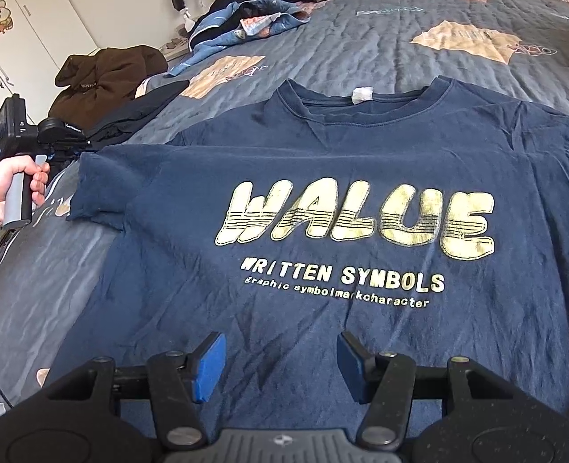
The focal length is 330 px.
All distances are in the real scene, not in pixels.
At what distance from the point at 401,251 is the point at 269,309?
10.4 centimetres

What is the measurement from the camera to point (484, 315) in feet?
0.578

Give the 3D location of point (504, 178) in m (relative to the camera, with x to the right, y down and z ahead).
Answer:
(0.186, -0.049, 0.234)

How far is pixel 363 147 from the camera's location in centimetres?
31.7

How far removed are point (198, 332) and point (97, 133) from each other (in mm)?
630

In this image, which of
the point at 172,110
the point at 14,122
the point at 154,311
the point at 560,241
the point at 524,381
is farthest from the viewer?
the point at 172,110

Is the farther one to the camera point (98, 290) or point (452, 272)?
point (98, 290)

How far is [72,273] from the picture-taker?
0.355 m

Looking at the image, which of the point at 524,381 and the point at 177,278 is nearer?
the point at 524,381

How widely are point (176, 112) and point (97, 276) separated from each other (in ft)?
1.236

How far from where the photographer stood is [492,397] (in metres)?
0.064

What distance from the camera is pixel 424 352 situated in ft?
0.575

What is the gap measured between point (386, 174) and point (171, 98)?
1.842ft

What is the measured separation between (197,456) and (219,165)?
33.8 cm

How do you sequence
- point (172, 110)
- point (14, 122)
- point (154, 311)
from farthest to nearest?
point (172, 110)
point (14, 122)
point (154, 311)

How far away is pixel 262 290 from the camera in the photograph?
0.805ft

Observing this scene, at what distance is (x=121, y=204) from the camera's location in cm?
37.2

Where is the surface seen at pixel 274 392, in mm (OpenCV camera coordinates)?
(-6, 100, 189)

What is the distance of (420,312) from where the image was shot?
0.635ft

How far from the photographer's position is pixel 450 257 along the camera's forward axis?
0.211 meters

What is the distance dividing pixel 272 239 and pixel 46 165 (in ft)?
1.109

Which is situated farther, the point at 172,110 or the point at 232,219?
the point at 172,110

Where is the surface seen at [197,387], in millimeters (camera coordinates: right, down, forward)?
(-25, 44, 85)
